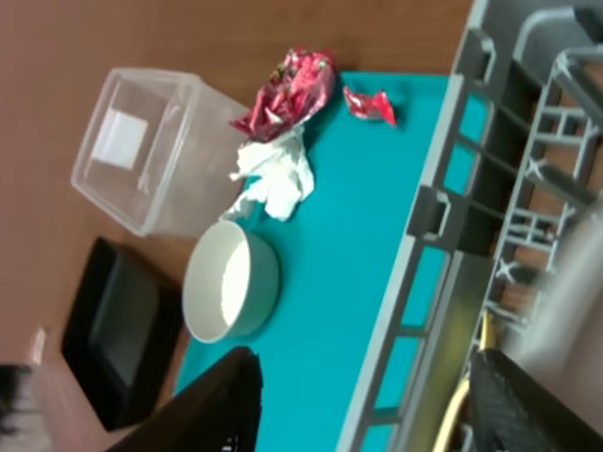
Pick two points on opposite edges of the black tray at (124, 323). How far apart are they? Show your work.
Actual size ≈ 19.8 cm
Opposite edges: (95, 411), (145, 263)
Apparent size = √((145 − 95)² + (411 − 263)²) = 156 px
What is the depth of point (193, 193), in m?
0.536
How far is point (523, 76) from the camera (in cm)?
31.2
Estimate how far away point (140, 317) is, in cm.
67.3
